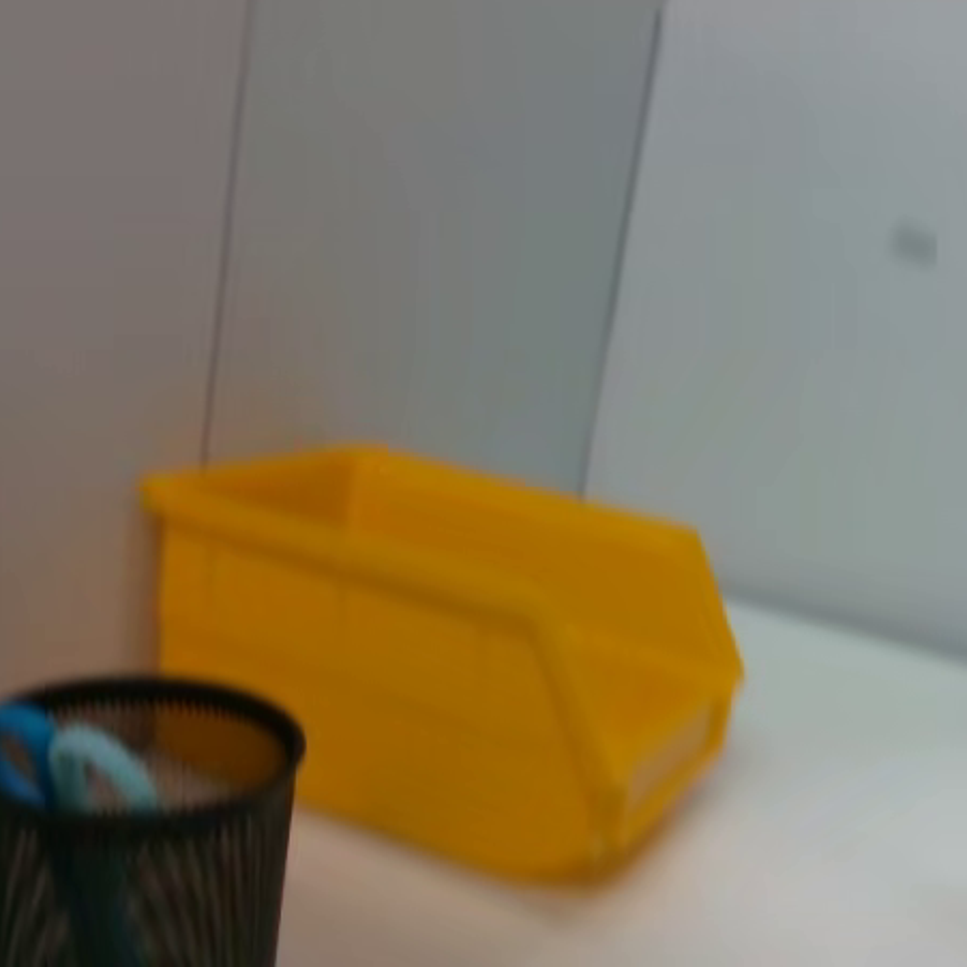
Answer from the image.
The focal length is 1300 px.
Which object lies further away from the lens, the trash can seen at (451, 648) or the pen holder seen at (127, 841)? trash can
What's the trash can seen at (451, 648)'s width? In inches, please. 9.4
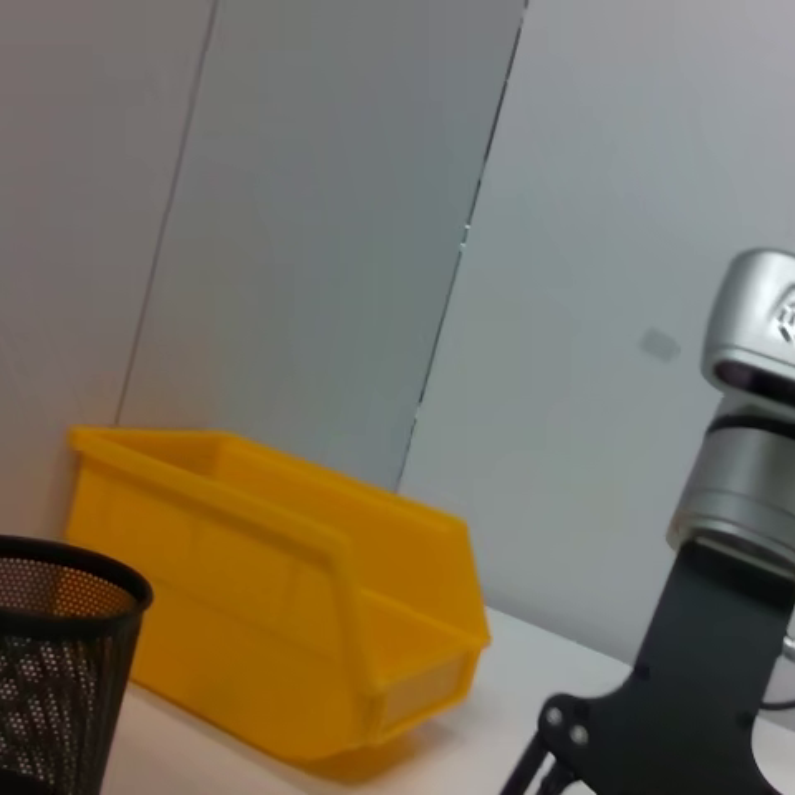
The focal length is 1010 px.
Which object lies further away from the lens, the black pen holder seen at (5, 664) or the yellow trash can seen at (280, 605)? yellow trash can
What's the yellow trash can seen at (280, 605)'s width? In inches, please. 9.4
